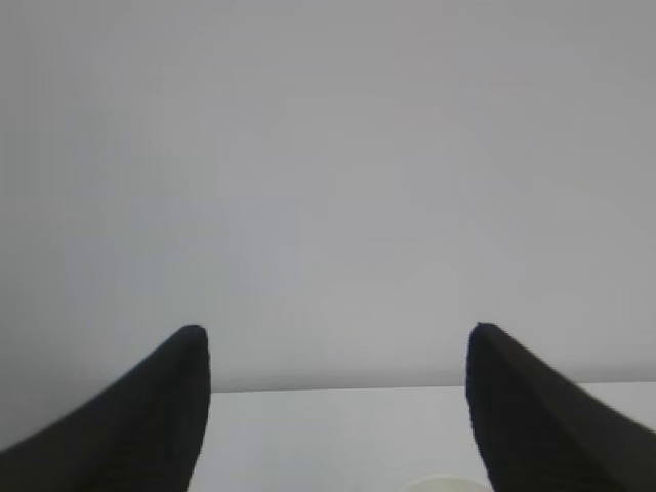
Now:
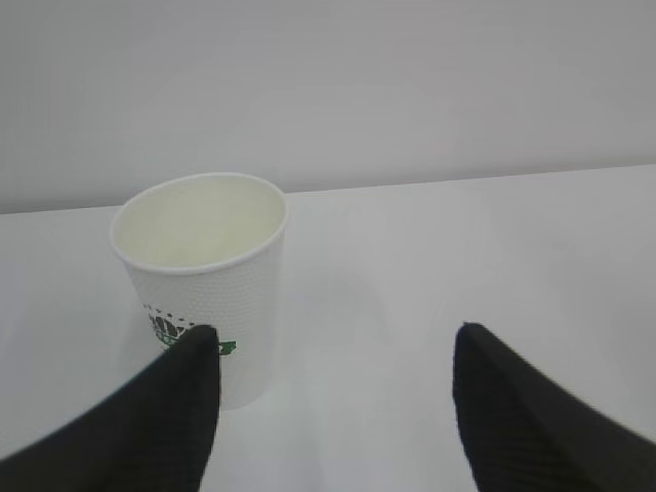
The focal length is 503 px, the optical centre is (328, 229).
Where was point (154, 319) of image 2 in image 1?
out of view
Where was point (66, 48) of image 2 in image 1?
[285, 264]
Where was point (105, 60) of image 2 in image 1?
[317, 272]
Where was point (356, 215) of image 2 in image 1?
hidden
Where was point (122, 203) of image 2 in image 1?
[319, 383]
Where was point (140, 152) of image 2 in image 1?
[340, 343]
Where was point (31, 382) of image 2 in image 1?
out of view
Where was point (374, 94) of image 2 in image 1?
[591, 296]
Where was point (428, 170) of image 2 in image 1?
[654, 367]
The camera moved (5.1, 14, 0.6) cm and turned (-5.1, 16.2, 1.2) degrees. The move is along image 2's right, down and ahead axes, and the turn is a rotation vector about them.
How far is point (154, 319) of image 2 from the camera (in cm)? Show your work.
Same point in image 1: out of view, so can't triangulate
Depth ≈ 24.9 cm
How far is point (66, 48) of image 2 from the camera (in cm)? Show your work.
Same point in image 1: (285, 264)
Lens distortion: small
With the camera's turn undone = (285, 264) rotated by (5.1, -16.2, -1.2) degrees = (135, 222)
Parallax in y = 222 - 48 = 174 px
Pixels from centre = 222 - 229 = -7 px
Depth = (focal length * move down - pixels from centre * move ahead) / parallax = (503 * 14 - (-7) * 0.6) / 174 = (7042 - (-4.2)) / 174 = 7046.2 / 174 = 40.5 cm
